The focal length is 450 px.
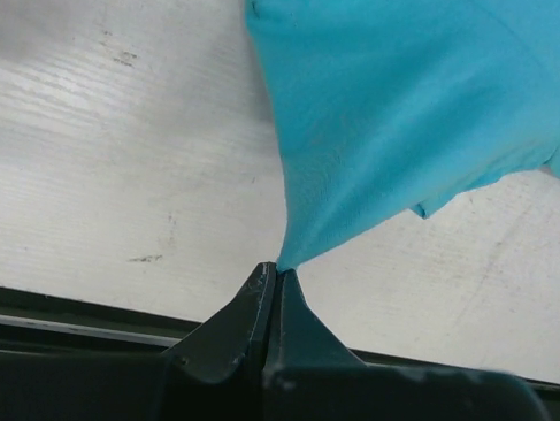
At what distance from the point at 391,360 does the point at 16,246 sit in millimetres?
256

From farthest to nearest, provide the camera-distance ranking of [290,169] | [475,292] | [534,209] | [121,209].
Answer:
1. [475,292]
2. [534,209]
3. [121,209]
4. [290,169]

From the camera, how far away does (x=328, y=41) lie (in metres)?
0.211

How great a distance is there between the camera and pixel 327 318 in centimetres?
29.8

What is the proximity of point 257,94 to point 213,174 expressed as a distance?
47 mm

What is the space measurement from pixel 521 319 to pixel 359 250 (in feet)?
0.519

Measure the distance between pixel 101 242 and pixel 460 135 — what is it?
0.639 feet

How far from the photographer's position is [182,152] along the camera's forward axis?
228mm

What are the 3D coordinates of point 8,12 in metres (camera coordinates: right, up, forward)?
(-0.110, 0.081, 0.187)

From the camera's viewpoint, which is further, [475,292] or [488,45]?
[475,292]

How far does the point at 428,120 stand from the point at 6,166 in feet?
0.670

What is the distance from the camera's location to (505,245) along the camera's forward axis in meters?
0.297

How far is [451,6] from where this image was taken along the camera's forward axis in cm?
21.8

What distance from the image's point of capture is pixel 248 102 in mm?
222

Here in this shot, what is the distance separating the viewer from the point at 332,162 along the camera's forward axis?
0.700 feet

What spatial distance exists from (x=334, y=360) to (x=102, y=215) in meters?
0.193

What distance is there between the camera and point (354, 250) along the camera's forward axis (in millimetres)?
275

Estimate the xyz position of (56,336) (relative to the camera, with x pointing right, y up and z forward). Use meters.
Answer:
(-0.131, -0.074, 0.264)

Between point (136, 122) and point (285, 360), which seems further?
point (136, 122)

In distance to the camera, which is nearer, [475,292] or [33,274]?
[33,274]

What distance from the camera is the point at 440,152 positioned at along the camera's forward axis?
0.734 ft

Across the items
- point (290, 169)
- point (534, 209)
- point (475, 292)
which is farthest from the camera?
point (475, 292)

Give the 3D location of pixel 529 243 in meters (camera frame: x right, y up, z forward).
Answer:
(0.169, -0.022, 0.300)
